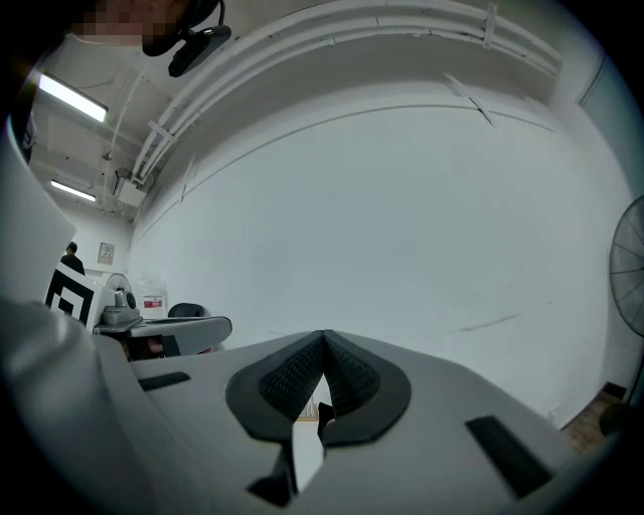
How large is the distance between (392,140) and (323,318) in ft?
2.794

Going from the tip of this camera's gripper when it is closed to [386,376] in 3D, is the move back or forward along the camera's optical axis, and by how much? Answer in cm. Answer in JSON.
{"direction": "back", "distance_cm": 5.3}

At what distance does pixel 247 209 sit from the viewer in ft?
2.590

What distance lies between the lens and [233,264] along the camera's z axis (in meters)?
0.751

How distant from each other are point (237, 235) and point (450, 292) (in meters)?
1.000

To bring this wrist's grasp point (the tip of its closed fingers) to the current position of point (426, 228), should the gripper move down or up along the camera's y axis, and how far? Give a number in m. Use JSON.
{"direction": "up", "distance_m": 0.152}

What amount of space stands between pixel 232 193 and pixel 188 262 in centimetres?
63.1

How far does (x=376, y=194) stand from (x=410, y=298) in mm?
411

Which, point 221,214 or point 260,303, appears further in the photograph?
point 221,214

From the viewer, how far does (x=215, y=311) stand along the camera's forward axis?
0.750 m

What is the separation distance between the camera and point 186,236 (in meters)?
1.011

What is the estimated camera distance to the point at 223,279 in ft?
2.500

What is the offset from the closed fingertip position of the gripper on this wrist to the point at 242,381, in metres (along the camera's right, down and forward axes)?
(-0.026, -0.001, -0.059)

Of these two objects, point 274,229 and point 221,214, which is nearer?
point 274,229

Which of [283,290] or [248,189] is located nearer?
[283,290]

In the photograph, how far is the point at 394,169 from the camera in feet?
1.826

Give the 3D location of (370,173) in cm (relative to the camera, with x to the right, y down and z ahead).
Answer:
(20.5, -35.5, 58.9)

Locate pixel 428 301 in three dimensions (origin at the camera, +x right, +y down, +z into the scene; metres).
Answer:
(0.356, 0.152, 0.443)

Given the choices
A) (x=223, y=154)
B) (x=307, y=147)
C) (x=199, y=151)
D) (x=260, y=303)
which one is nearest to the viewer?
(x=260, y=303)

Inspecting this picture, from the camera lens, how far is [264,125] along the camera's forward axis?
946mm

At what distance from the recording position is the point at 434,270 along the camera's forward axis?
0.454 metres

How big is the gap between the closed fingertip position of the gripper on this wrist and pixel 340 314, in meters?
0.462

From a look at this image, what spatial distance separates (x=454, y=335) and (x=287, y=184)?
95.6cm

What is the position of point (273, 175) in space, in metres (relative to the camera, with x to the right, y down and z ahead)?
(-0.278, -0.453, 0.772)

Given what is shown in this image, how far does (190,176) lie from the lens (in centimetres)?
126.0

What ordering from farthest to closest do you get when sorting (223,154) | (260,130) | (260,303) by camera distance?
(223,154) → (260,130) → (260,303)

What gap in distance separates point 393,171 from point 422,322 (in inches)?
23.37
